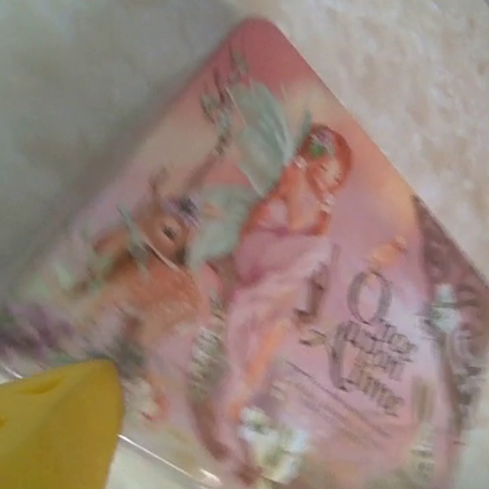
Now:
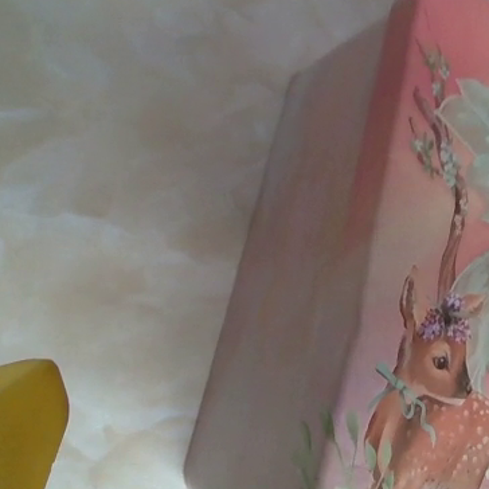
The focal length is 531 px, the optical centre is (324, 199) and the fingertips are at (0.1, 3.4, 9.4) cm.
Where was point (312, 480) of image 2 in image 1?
[41, 247]
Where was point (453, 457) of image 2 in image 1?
[154, 300]
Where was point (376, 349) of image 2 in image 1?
[123, 195]
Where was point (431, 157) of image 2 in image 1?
[212, 110]
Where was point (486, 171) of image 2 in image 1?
[251, 139]
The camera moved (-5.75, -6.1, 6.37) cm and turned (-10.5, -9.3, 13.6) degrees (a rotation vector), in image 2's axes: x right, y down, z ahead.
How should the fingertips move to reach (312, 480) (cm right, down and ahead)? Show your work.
Match in image 1: (41, 247)
Lens distortion: small
Corrected for the turn = (41, 247) rotated by (10.5, 9.3, -13.6) degrees = (152, 201)
Shift in y = 201 − 480 = -279 px
Pixels from centre = 201 − 199 = 2 px
Depth = (focal length × move down − pixels from centre × move ahead) ÷ shift = (531 × (-6.1) − 2 × 6.37) ÷ (-279) = (-3239.1 − 12.74) ÷ (-279) = -3251.84 ÷ (-279) = 11.7 cm
Right of the camera = (x − centre x) × depth ÷ focal length = (312 − 324) × 11.7 ÷ 531 = -0.3 cm
Down from the camera = (y − centre y) × depth ÷ focal length = (480 − 199) × 11.7 ÷ 531 = 6.2 cm
From the fingertips = (right, down, depth) − fingertips = (-0.3, 6.2, 11.7) − (0.1, 3.4, 9.4) = (-0.4, 2.8, 2.3) cm
Between the fingers? no
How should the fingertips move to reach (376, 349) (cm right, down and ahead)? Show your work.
Match in image 1: (123, 195)
Lens distortion: small
Corrected for the turn = (123, 195) rotated by (10.5, 9.3, -13.6) degrees = (208, 136)
Shift in y = 136 − 349 = -213 px
Pixels from centre = 136 − 199 = -63 px
Depth = (focal length × move down − pixels from centre × move ahead) ÷ shift = (531 × (-6.1) − (-63) × 6.37) ÷ (-213) = (-3239.1 − (-401.31)) ÷ (-213) = -2837.79 ÷ (-213) = 13.3 cm
Right of the camera = (x − centre x) × depth ÷ focal length = (376 − 324) × 13.3 ÷ 531 = 1.3 cm
Down from the camera = (y − centre y) × depth ÷ focal length = (349 − 199) × 13.3 ÷ 531 = 3.8 cm
From the fingertips = (right, down, depth) − fingertips = (1.3, 3.8, 13.3) − (0.1, 3.4, 9.4) = (1.2, 0.4, 3.9) cm
Between the fingers? no
